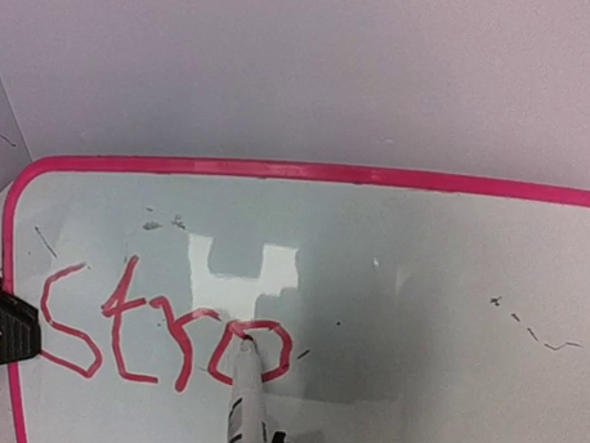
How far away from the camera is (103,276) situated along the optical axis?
0.496 feet

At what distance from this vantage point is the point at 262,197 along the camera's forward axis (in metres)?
0.147

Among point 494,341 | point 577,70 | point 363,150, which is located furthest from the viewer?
point 363,150

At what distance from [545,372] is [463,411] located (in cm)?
3.4

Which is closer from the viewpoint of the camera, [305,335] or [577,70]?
[305,335]

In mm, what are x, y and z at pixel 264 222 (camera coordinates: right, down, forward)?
(-10, 0, 148)

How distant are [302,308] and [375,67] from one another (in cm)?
38.9

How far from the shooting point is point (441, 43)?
42.8 centimetres

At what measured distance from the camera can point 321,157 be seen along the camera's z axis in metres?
0.567

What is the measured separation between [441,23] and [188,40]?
29.7 cm

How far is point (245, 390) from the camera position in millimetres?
113

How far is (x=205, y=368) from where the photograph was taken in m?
0.150

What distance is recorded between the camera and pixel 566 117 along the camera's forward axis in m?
0.426

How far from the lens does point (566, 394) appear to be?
137mm

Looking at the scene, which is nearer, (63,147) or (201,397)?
(201,397)

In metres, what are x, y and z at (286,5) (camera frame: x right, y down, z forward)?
(-0.005, -0.237, 0.451)

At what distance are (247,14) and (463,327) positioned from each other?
0.438 m

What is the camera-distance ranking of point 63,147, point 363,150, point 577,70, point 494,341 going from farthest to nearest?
point 63,147 → point 363,150 → point 577,70 → point 494,341

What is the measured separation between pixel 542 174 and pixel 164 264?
0.476m

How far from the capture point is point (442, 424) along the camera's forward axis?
142mm

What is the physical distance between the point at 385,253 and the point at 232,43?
1.409 ft

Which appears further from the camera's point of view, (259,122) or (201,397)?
(259,122)

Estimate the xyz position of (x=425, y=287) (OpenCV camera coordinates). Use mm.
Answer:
(44, 22, 144)
